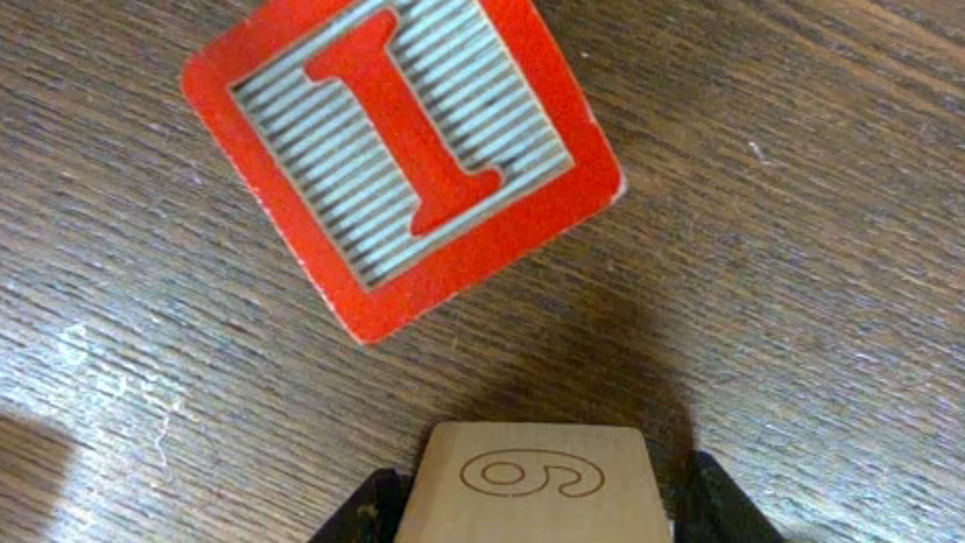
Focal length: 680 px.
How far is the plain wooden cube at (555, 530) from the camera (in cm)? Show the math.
Physical span ≈ 3.1 cm
Endpoints: (398, 530), (669, 530)
Apparent span = 669 - 398 = 271 px
Depth = focal length * physical span / apparent span = 680 * 3.1 / 271 = 7.8 cm
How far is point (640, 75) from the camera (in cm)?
8.9
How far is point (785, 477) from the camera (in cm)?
10.0
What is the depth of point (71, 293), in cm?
9.8
